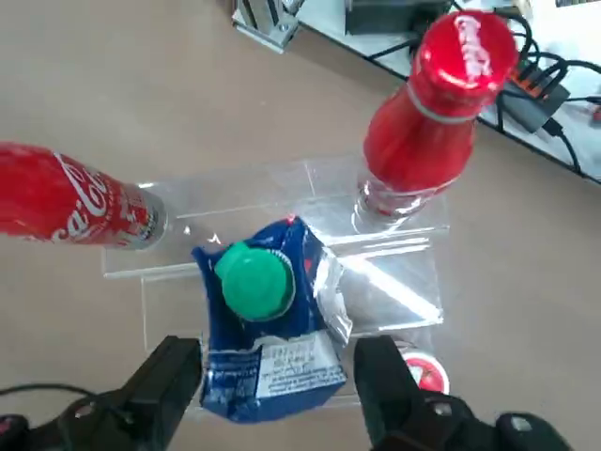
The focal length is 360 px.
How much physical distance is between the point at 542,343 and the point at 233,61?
50.1cm

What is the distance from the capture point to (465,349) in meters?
0.407

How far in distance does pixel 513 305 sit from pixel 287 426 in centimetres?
29.1

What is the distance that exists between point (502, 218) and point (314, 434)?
33.0 cm

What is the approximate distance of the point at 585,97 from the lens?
1.385 ft

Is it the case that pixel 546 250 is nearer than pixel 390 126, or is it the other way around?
pixel 390 126

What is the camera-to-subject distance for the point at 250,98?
463 mm

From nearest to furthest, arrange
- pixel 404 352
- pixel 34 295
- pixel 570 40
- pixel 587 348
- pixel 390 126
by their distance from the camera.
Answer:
pixel 390 126 < pixel 404 352 < pixel 587 348 < pixel 570 40 < pixel 34 295

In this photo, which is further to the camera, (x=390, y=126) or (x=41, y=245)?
(x=41, y=245)

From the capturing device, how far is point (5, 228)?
18.1cm

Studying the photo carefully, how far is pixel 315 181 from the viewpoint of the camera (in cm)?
29.0

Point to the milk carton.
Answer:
(267, 330)

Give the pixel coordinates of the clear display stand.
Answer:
[385,282]

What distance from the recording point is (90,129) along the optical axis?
1.582 ft

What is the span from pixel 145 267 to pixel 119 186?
8.2 cm

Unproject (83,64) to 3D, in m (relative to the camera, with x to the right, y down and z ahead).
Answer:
(-0.302, -0.226, 0.493)

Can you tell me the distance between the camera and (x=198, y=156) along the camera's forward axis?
18.17 inches

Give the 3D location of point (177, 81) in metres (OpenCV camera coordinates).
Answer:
(-0.165, -0.195, 0.476)

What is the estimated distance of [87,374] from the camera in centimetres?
44.8
